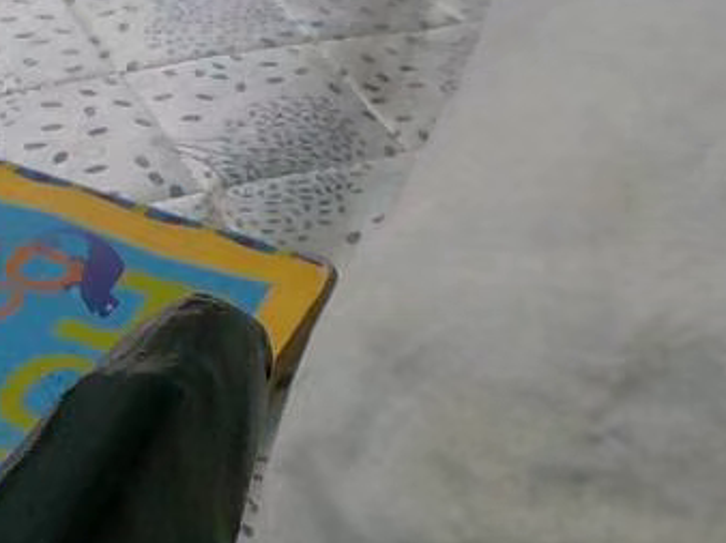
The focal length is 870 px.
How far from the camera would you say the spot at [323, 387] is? Looks like 20.4 centimeters.
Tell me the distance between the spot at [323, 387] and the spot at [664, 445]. Approximately 8.2 centimeters.
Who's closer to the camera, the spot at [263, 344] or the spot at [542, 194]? That would be the spot at [263, 344].
